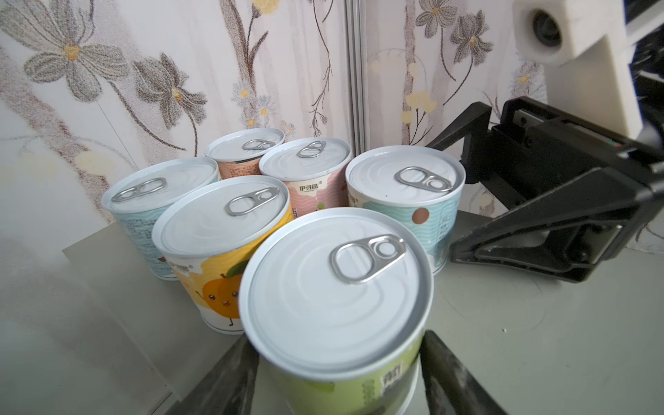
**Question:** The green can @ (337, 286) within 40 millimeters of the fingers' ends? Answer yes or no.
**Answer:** Yes

